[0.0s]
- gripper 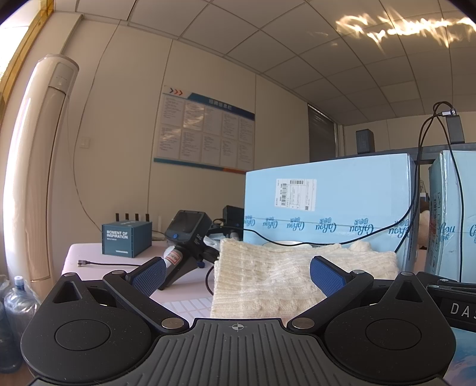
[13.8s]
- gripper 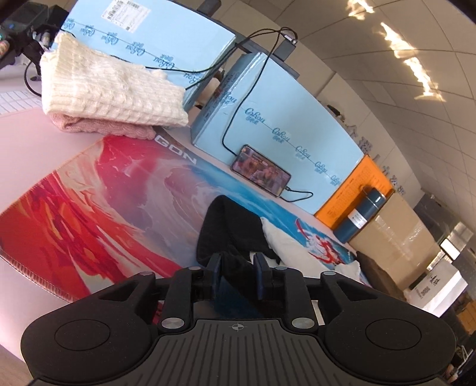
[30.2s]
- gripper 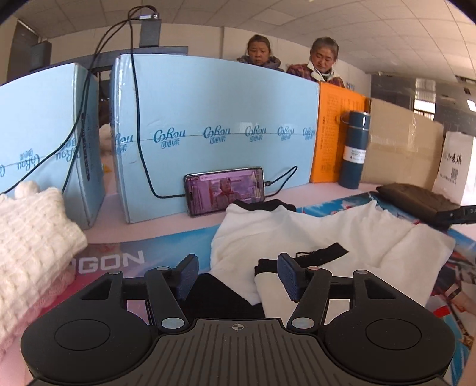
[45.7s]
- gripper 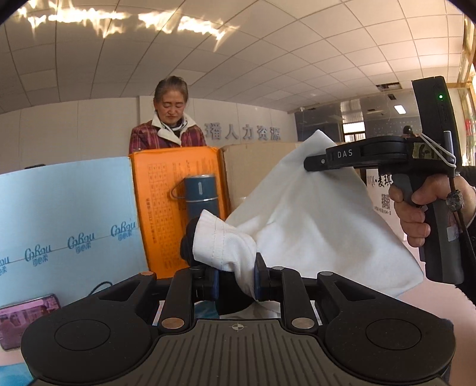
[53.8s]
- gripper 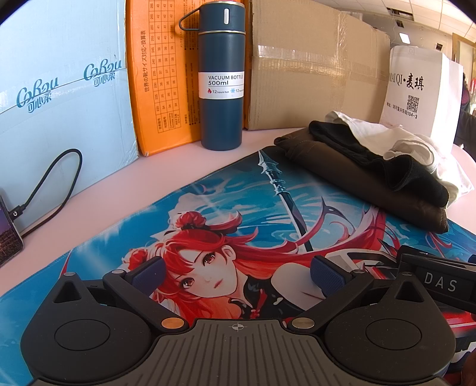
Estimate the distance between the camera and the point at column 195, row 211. around 20.8 cm
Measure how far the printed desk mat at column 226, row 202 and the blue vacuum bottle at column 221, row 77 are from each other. around 17.2 cm
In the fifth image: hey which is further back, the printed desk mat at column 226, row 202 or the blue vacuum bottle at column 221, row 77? the blue vacuum bottle
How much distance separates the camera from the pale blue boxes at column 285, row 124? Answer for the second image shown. around 53.1 cm
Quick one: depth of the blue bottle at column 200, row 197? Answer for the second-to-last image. around 41.0 cm
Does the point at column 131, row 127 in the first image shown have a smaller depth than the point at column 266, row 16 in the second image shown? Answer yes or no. yes
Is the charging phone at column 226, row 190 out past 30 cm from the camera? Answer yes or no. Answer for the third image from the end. yes
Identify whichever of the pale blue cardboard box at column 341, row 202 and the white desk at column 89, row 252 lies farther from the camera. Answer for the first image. the white desk
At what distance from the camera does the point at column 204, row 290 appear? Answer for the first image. around 41.2 cm
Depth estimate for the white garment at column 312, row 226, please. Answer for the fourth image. around 19.5 cm
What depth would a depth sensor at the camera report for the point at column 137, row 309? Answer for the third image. around 18.7 cm
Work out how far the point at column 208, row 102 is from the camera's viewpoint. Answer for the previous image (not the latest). around 455.3 cm
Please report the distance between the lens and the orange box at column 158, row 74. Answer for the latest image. around 25.9 cm
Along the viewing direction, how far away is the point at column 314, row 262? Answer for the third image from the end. around 26.0 cm
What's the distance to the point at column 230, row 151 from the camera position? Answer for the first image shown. around 238.0 cm
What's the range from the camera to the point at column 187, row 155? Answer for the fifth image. around 31.3 cm
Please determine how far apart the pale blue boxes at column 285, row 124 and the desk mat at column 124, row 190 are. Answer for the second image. around 43.5 cm
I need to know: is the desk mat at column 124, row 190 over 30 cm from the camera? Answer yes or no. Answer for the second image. no
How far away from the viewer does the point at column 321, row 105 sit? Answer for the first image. around 339.2 cm
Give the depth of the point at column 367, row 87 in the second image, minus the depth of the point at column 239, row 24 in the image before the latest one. 120.7 cm
